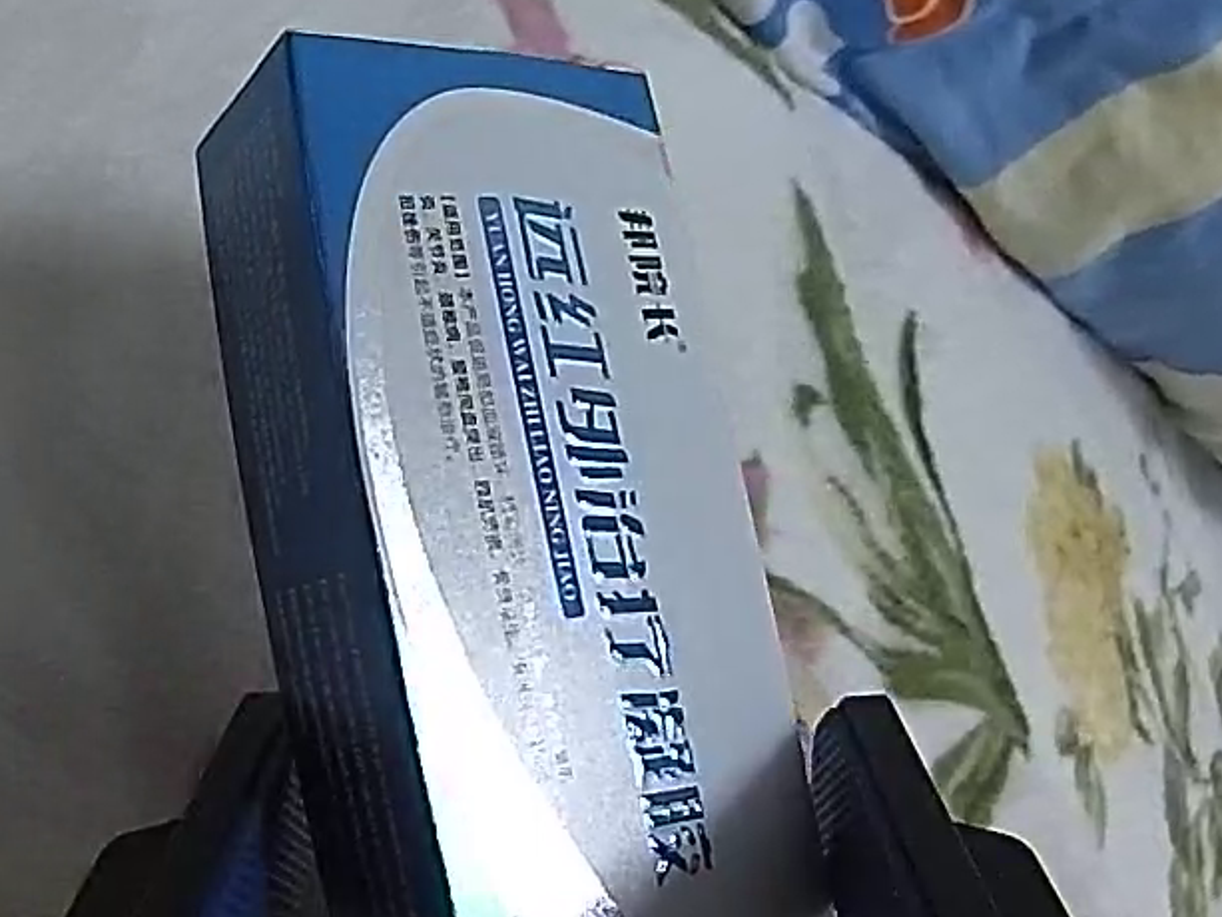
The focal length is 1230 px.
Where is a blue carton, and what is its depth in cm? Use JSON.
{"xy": [487, 453], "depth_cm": 10.2}
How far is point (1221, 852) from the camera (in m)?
0.374
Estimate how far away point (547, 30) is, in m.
0.244
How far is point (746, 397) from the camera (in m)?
0.247
